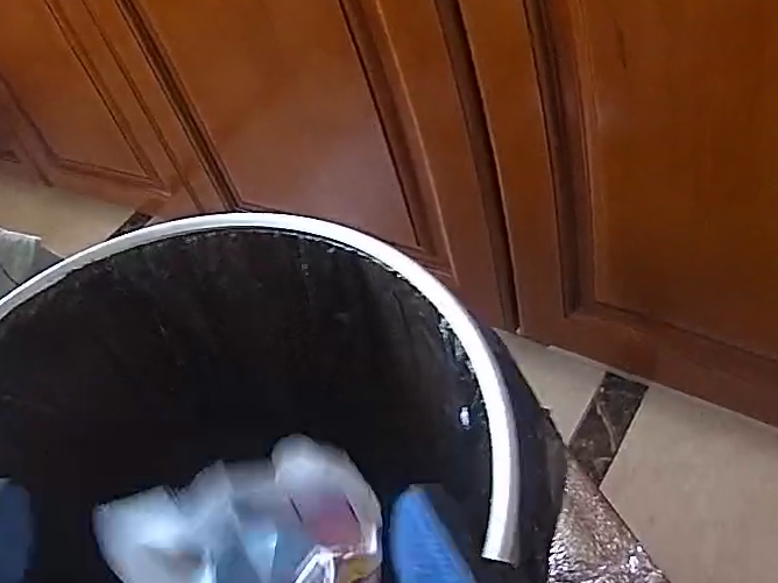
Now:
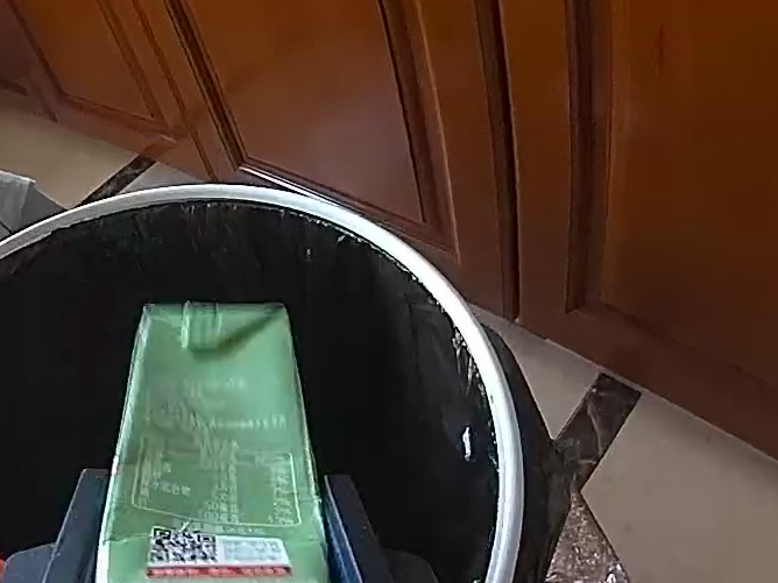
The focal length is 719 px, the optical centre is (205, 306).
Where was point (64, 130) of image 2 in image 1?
[60, 193]
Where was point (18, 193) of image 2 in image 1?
[26, 251]
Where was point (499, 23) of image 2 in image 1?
[467, 44]
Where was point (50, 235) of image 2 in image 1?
[65, 277]
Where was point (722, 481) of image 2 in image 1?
[736, 460]
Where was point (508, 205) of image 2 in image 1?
[496, 218]
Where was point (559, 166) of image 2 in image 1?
[540, 174]
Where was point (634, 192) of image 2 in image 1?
[614, 189]
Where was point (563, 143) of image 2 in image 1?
[541, 151]
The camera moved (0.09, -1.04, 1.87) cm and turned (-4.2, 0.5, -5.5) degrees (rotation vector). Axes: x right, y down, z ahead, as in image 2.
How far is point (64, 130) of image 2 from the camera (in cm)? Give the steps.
In image 1: (60, 193)
Lens distortion: small
With the camera's turn undone = (60, 193) rotated by (4.2, -0.5, 5.5) degrees = (65, 124)
Disparity in y = 124 - 130 = -6 px, too small to triangulate
Estimated depth ≈ 128.2 cm
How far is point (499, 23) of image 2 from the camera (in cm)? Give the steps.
In image 1: (467, 44)
Lens distortion: too large to triangulate
Estimated depth ≈ 45.0 cm
